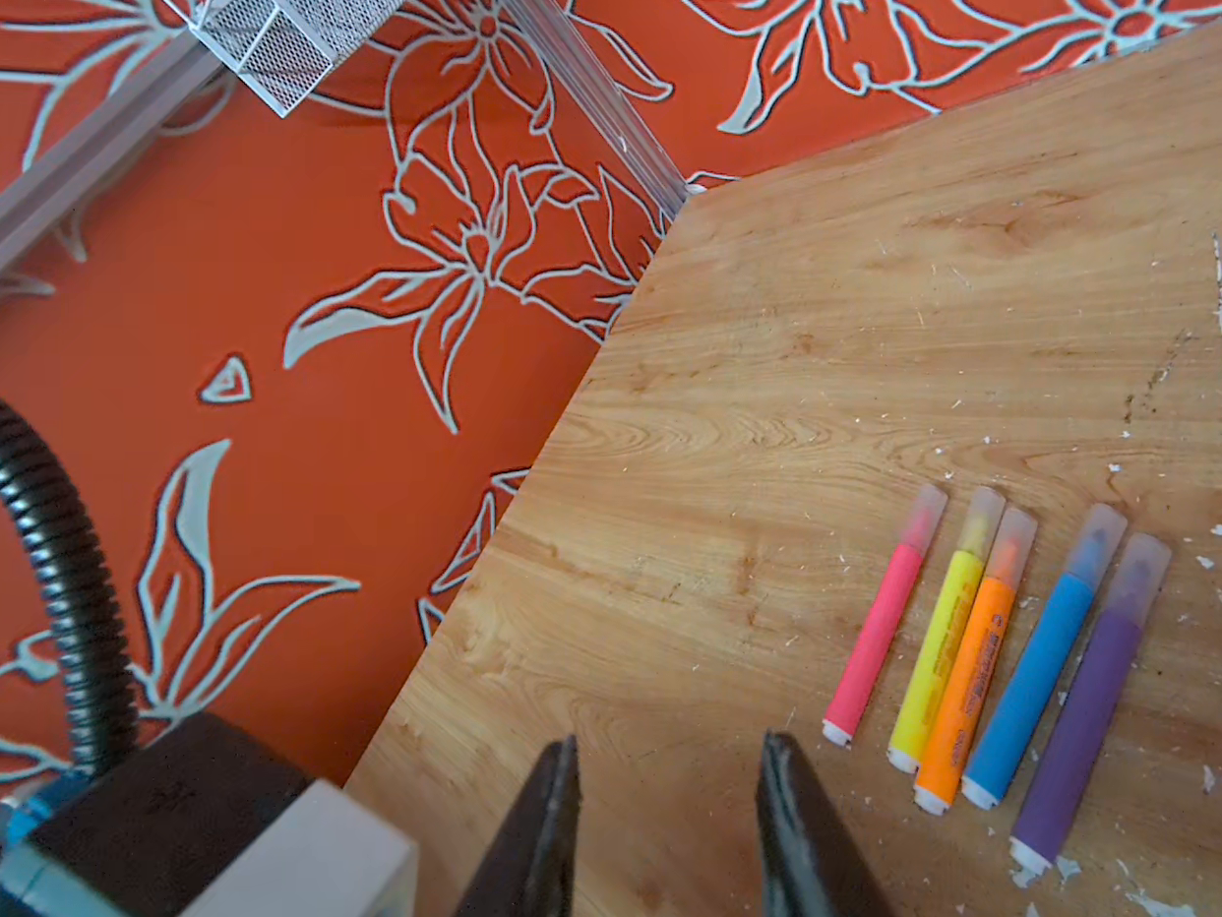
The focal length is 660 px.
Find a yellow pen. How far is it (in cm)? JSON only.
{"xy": [982, 516], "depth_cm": 33.5}
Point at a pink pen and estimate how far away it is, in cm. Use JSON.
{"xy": [903, 569], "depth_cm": 34.4}
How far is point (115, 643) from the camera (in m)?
0.119
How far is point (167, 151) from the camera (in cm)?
52.8
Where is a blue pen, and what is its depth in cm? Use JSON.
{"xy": [1061, 622], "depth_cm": 28.3}
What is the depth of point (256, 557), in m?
0.564
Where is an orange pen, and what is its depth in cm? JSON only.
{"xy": [956, 724], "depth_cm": 28.5}
